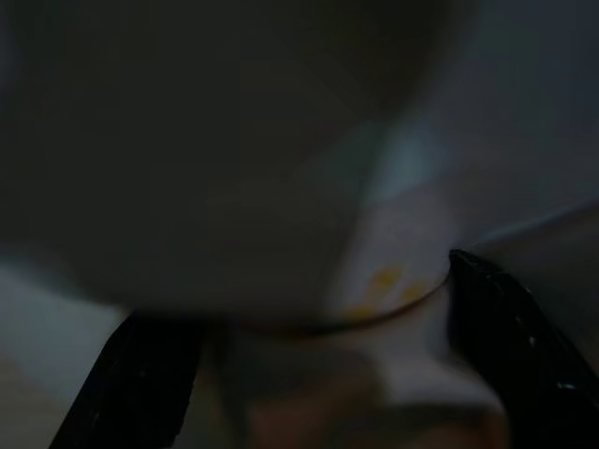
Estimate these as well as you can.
**camera to the surface at x=87, y=405 distance pls
[centimeters]**
6.5

**Give me the range from the camera to the surface at x=270, y=425. [centimeters]**
9.0

**distance the surface at x=87, y=405 and the surface at x=532, y=249
[centimeters]**
10.2

**Depth of the surface at x=378, y=188 from the viewer in centimeters?**
8.1

**Estimate depth: the surface at x=474, y=210. [centimeters]**
9.0

